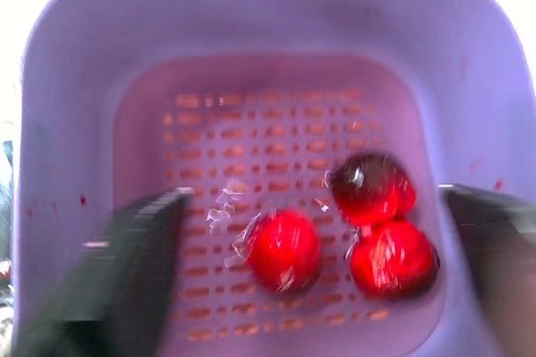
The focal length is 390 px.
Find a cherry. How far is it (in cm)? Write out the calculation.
Position in the image: (283, 241)
Edge pixels: (283, 210), (283, 292)
Size in pixels = 292 − 210 = 82 px
Actual size ≈ 3.1 cm
Depth = focal length × actual size / size in pixels = 390 × 3.1 / 82 = 14.7 cm
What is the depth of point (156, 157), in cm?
16.2
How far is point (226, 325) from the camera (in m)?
0.150
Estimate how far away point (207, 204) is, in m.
0.160
